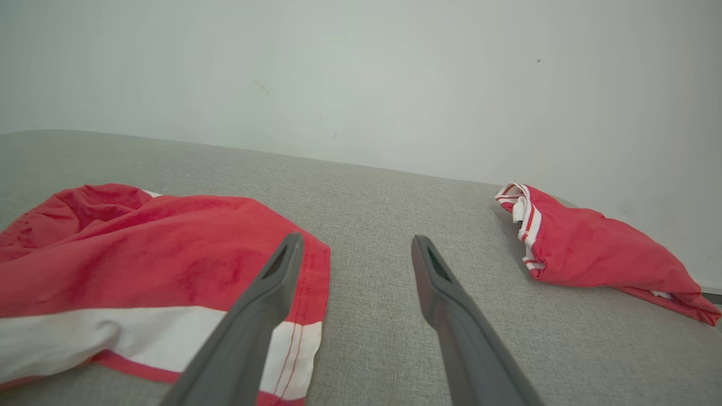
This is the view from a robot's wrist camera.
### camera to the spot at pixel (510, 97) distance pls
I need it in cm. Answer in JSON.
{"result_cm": 54.3}

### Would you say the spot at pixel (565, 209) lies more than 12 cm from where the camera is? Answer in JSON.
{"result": true}

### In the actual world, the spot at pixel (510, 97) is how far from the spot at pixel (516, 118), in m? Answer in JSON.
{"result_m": 0.046}

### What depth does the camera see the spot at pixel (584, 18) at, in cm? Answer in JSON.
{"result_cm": 46.9}

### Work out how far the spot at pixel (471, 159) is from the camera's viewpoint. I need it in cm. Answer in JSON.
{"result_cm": 60.8}

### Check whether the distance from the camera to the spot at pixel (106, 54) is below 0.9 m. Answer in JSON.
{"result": true}

